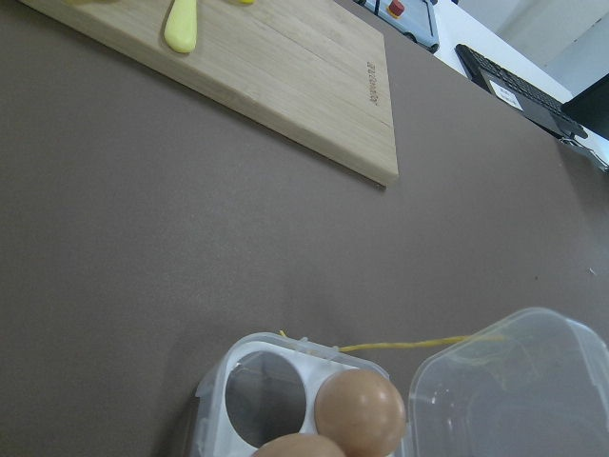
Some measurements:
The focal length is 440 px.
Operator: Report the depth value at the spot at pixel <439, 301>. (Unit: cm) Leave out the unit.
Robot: 35.3
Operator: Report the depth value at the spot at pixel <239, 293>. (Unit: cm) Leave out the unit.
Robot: 25.6
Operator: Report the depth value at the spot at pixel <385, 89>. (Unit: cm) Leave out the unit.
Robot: 46.0
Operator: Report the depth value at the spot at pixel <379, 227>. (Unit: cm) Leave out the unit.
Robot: 36.0
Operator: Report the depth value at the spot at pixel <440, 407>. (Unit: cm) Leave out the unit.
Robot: 22.9
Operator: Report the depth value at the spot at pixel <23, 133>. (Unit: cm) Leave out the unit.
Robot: 23.5
